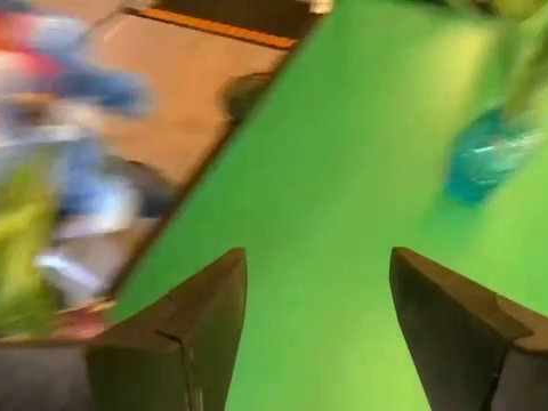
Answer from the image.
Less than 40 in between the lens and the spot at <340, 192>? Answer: yes
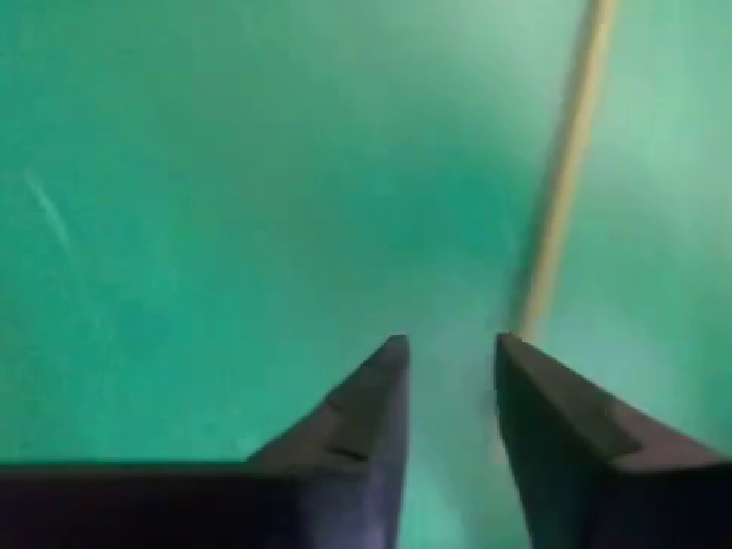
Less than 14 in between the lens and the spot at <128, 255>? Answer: yes
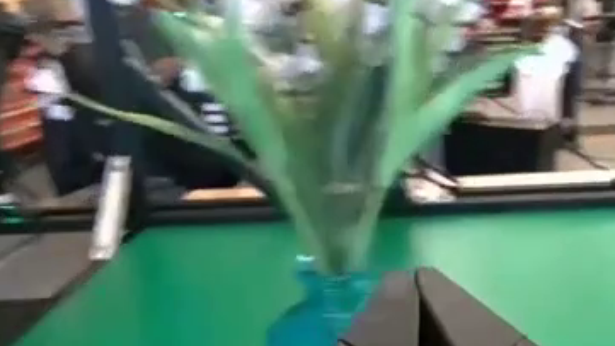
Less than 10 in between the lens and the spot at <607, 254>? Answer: no
